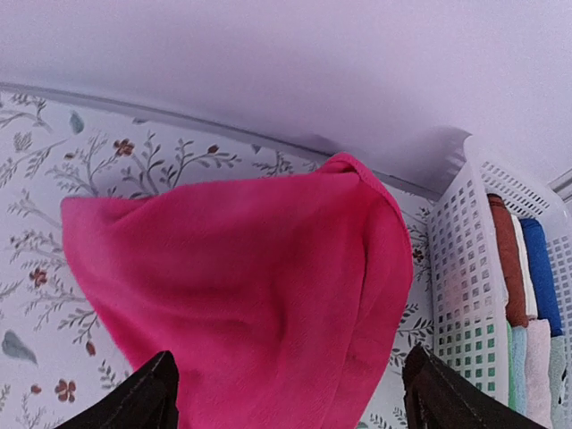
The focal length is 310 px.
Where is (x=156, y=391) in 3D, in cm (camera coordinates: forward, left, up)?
(7.6, 4.0, -5.4)

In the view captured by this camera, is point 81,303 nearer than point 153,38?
Yes

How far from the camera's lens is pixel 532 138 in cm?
26.3

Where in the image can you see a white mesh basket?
(460, 269)

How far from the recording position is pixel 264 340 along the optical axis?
18.1cm

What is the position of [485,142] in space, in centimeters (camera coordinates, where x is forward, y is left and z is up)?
(25.5, -19.8, 7.0)

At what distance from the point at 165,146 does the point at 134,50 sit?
0.090 m

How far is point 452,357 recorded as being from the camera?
20.9cm

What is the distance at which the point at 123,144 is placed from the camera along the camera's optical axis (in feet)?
0.756

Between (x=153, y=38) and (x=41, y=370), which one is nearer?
(x=41, y=370)

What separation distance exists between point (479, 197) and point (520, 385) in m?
0.184

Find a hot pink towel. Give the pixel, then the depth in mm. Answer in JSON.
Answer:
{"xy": [251, 278], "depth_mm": 199}

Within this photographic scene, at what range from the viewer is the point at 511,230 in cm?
26.5

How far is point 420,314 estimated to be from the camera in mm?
265

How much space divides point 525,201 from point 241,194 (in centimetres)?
34.4

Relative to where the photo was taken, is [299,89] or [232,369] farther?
[299,89]

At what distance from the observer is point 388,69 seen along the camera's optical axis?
22.3cm

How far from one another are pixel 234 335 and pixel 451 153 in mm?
290

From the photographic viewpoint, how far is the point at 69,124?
21.7 cm
